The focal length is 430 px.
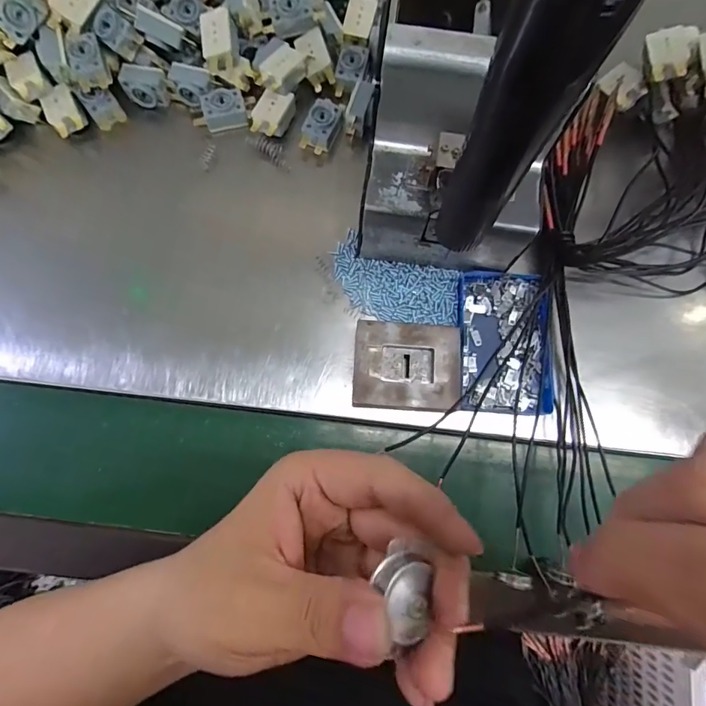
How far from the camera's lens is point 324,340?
34.5 centimetres

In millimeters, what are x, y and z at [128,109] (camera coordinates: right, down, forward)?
(-214, -232, 406)

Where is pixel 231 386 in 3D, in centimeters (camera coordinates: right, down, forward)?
(-9.6, 2.6, 33.7)

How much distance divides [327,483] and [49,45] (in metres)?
0.45

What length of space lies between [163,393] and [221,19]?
1.061 feet

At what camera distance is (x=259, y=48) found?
0.39 meters

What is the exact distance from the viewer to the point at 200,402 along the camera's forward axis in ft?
1.10

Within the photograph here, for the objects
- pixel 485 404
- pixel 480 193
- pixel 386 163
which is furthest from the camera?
pixel 485 404

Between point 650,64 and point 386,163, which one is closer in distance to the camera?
point 386,163

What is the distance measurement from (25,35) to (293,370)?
1.206 ft

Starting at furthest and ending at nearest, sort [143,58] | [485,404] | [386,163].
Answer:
[143,58] > [485,404] > [386,163]

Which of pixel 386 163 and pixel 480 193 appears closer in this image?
pixel 480 193

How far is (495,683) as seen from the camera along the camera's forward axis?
9.86 inches

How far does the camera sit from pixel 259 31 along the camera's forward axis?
0.39 metres

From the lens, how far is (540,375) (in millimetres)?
334

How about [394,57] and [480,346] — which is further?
[480,346]

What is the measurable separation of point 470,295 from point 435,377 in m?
0.08

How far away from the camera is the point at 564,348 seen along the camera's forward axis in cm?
33.3

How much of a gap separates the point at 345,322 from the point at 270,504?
19.8 cm

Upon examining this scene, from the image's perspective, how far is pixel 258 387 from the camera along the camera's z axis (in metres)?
0.34

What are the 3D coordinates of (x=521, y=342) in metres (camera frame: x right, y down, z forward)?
(0.134, -0.009, 0.340)

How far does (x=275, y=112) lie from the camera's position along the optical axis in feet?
1.25
